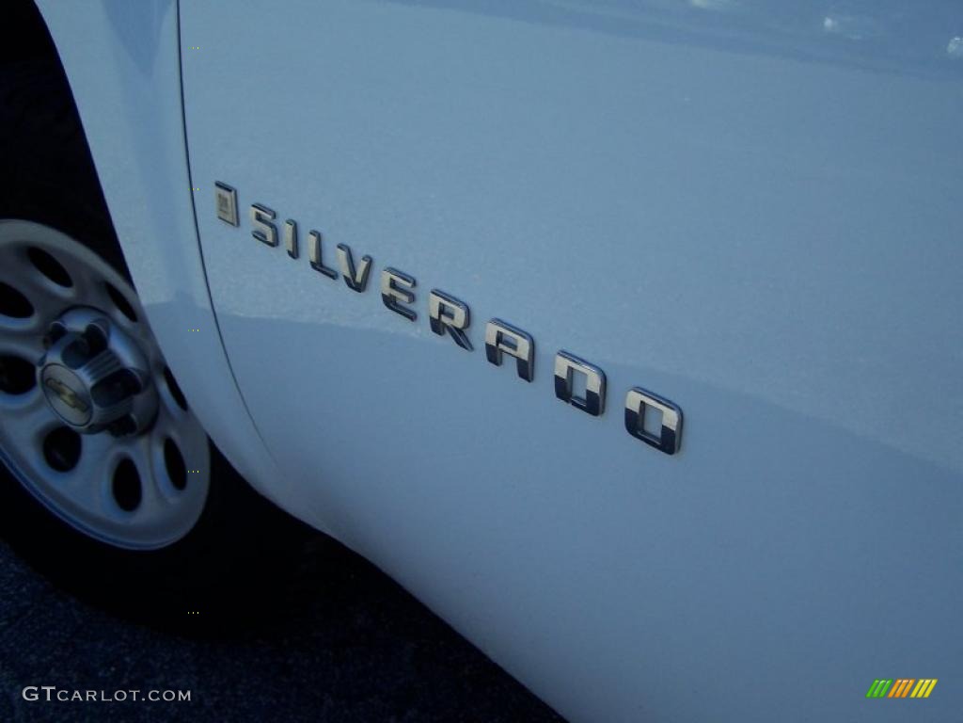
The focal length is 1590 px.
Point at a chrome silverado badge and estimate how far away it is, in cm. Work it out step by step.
Position in the image: (460, 320)
Edges: (213, 193), (680, 436)
Size in the image = sqrt((680 - 213)**2 + (436 - 193)**2) = 526 px
Real size ~ 49.7 cm
Distance from the camera = focal length * real size / size in the image = 1590 * 49.7 / 526 = 150.2 cm
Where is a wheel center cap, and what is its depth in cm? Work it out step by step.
Position in the image: (96, 375)
Edges: (56, 319), (137, 433)
Size in the image = sqrt((137 - 56)**2 + (433 - 319)**2) = 140 px
Real size ~ 18.6 cm
Distance from the camera = focal length * real size / size in the image = 1590 * 18.6 / 140 = 211.2 cm
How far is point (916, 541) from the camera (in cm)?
132.3
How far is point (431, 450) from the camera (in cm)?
162.1
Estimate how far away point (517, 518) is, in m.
1.575
